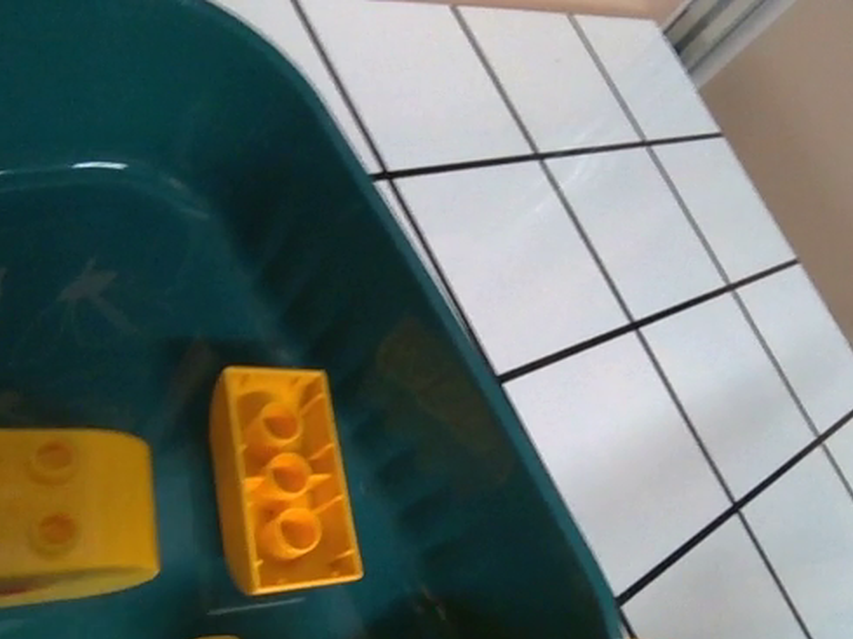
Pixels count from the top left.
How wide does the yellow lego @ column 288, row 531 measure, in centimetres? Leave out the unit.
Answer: 3.6
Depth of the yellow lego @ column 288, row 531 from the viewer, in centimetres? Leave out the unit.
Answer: 18.8
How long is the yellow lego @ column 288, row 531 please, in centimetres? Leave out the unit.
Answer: 6.3
